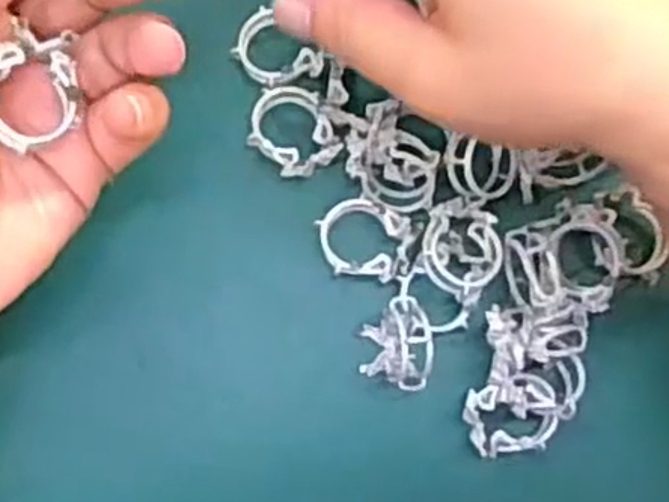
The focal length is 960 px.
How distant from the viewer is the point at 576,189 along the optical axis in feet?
1.051

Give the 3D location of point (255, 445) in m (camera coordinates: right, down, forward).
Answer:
(-0.026, 0.064, 0.313)

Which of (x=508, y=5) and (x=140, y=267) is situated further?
(x=140, y=267)

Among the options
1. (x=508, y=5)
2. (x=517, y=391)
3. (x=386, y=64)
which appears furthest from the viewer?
(x=517, y=391)

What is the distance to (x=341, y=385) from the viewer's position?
0.313 metres

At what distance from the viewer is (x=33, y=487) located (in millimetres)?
306

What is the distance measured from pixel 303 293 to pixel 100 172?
0.268ft

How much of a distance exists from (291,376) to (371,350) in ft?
0.091

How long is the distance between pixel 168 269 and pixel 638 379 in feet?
0.520

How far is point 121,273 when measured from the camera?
315mm

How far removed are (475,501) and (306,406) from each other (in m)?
0.062

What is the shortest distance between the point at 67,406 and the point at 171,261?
58 millimetres

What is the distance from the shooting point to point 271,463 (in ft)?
1.021

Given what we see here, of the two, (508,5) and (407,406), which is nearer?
(508,5)

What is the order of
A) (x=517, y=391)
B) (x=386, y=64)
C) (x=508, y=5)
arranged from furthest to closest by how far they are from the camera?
(x=517, y=391) > (x=386, y=64) > (x=508, y=5)

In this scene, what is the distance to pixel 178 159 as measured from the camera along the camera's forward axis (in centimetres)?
32.0

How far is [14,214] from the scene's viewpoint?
253 mm

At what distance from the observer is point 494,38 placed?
0.747ft

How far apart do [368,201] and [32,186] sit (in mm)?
106

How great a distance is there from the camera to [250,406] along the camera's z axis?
314 millimetres

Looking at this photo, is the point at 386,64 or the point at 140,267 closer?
the point at 386,64

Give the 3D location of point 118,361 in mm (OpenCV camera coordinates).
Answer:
(-71, 36, 314)

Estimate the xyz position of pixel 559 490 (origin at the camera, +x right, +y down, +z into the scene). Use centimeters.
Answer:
(7.3, 7.8, 31.3)
